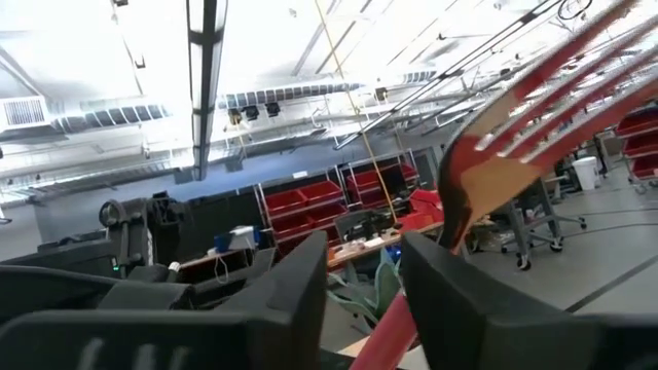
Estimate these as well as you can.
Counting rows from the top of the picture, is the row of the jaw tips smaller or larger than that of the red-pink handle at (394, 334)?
Smaller.
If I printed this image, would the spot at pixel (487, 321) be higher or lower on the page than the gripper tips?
Lower.
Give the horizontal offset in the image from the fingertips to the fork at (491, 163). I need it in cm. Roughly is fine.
Right by 4 cm.
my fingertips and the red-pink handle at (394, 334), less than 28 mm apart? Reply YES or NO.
NO.
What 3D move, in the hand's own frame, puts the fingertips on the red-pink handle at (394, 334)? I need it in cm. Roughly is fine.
Right by 2 cm, down by 5 cm, forward by 1 cm.
